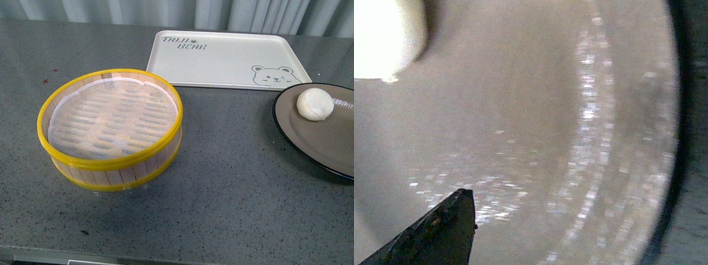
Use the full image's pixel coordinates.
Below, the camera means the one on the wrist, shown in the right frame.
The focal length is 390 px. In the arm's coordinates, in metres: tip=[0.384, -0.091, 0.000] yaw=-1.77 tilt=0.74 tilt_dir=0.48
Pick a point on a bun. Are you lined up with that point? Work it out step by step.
Bun: pixel (358, 12)
Spot straight below the gripper: (680, 178)
Offset right in the picture ≈ -0.134 m
Offset up in the picture ≈ 0.069 m
Picture right, in the arm's axes = (cos(yaw), sin(yaw)) = (cos(-1.77), sin(-1.77)) = (-0.198, -0.980)
Picture up, in the arm's axes = (-sin(yaw), cos(yaw)) = (0.980, -0.198)
Move = offset right × picture right + offset up × picture up = -0.134 × (-0.198, -0.980) + 0.069 × (0.980, -0.198) = (0.094, 0.118) m
New position = tip + move = (0.384, -0.091) + (0.094, 0.118) = (0.478, 0.027) m
Length of the move = √(0.094² + 0.118²) = 0.151 m
Lined up (within 0.02 m)? 0.151 ≥ 0.02, so no
